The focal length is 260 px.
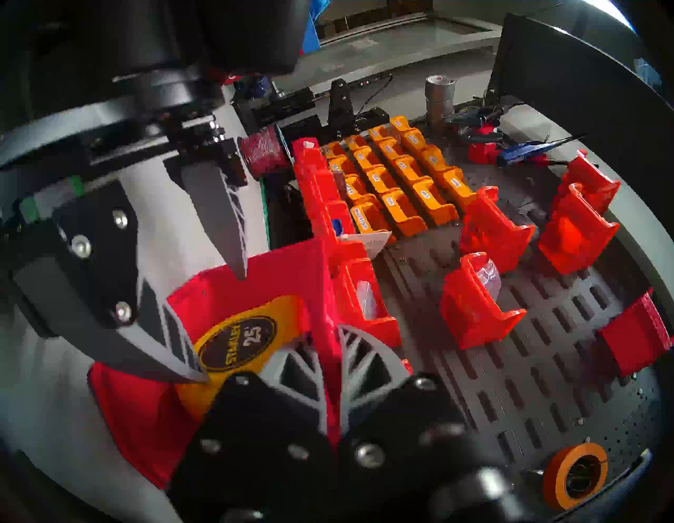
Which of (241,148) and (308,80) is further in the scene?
(308,80)

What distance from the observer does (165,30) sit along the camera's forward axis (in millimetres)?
60

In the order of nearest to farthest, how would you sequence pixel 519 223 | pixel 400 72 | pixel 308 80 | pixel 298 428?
pixel 298 428 < pixel 519 223 < pixel 308 80 < pixel 400 72

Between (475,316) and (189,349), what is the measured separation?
33.6 cm

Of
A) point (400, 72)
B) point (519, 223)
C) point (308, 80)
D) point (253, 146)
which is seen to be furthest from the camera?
point (400, 72)

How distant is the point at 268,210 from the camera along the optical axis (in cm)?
54.0

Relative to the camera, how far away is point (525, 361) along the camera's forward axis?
0.390m

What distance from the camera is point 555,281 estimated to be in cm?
44.5

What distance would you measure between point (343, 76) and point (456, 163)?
0.804 meters

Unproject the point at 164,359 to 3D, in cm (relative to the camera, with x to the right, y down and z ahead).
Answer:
(-5.3, 3.1, 7.4)

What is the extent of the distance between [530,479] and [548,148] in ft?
2.109

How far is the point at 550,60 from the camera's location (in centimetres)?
56.4

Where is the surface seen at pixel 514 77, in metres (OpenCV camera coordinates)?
(0.633, -0.631, 0.735)

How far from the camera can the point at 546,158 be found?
19.55 inches

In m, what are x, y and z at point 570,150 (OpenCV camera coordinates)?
(0.828, -0.379, 0.728)

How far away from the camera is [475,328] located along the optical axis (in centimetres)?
33.0

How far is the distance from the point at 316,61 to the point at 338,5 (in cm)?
350.7

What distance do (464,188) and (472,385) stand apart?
1.280 feet

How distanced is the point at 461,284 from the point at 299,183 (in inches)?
14.59

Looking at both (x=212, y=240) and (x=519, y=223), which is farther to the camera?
(x=519, y=223)

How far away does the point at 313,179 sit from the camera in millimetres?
502

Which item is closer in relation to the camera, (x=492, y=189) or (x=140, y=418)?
(x=140, y=418)

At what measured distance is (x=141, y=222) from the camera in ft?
0.527
